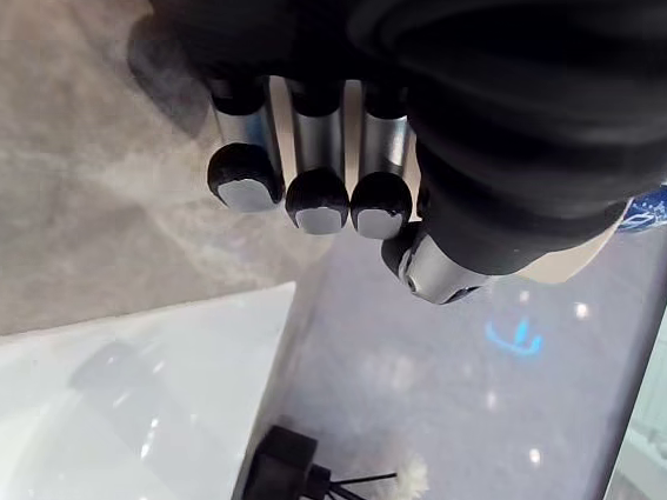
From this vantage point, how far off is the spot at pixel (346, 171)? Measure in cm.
12.6 centimetres
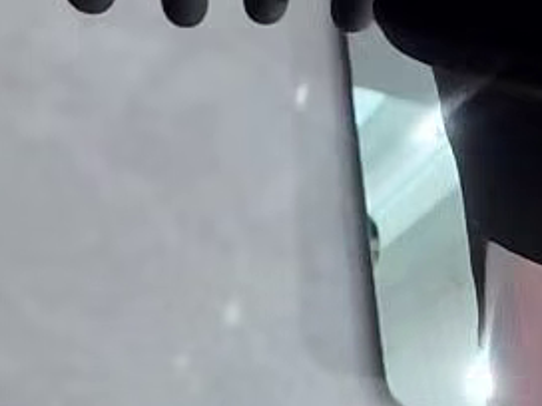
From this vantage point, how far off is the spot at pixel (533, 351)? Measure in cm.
7.5 centimetres
